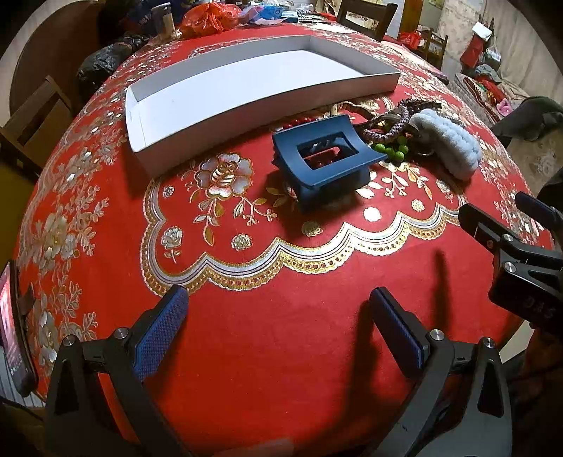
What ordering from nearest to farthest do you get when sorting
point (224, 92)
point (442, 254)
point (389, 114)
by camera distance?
point (442, 254)
point (389, 114)
point (224, 92)

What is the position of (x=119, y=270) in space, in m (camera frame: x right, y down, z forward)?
(-0.115, 0.029, 0.125)

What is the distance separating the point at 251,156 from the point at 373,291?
0.440 ft

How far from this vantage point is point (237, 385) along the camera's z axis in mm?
95

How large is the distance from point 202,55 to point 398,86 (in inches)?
12.49

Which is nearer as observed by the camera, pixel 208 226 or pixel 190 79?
pixel 208 226

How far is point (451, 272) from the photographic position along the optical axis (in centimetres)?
12.1

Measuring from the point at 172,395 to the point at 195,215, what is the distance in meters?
0.122

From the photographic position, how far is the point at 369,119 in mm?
182

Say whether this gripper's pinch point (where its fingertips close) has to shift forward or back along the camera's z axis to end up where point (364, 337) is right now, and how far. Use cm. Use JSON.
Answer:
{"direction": "back", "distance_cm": 2.4}

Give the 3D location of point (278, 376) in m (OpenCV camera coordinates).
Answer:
(0.000, 0.079, 0.098)

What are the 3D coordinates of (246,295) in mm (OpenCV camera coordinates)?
(-18, 38, 119)

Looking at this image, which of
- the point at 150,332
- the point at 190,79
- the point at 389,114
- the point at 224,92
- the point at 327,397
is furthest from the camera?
the point at 190,79

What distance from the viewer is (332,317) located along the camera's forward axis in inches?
4.43

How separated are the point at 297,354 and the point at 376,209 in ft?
0.362

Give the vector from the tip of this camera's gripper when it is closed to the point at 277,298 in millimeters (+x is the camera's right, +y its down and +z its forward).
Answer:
(0, 4, -12)

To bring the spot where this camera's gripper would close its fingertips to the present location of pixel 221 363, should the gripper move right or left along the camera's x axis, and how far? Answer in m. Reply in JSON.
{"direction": "left", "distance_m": 0.031}

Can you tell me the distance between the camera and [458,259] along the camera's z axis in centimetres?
12.4

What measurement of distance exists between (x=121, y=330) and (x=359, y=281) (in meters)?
0.128

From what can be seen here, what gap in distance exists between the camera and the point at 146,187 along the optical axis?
159 mm

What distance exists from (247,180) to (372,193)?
9.4 cm

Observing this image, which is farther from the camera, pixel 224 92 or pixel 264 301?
pixel 224 92

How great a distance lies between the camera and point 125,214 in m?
0.146

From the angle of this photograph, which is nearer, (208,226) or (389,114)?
(208,226)

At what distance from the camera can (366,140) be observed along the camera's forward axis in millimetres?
174

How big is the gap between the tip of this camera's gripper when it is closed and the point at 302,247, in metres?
0.028

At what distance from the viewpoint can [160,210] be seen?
14.7 centimetres
